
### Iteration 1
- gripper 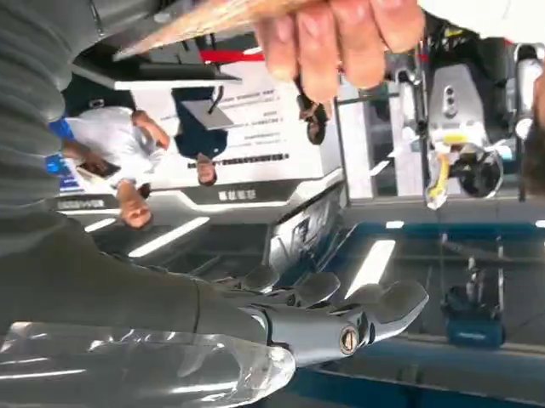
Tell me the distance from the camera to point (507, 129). 1.58 m.
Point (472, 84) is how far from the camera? 1.55 m.
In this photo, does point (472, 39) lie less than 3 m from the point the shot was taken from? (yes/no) Yes.

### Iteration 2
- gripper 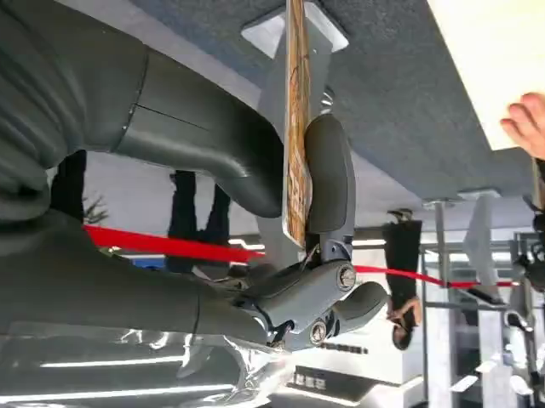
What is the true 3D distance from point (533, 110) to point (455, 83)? 1.56 m.
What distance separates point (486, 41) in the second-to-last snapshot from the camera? 1.52 m.

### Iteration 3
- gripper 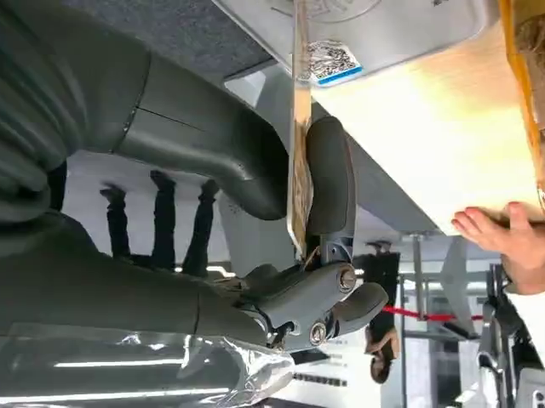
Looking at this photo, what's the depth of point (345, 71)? 0.15 m.
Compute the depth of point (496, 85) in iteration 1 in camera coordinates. 1.56 m.
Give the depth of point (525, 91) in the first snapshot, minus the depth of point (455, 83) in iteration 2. -0.30 m.
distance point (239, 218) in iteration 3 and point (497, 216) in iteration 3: 1.03 m.
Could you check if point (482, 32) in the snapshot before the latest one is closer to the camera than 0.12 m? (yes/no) No.
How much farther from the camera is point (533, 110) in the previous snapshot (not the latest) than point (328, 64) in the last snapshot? 0.24 m.
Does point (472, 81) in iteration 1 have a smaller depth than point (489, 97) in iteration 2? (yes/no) No.
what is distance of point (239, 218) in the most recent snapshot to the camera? 1.40 m.
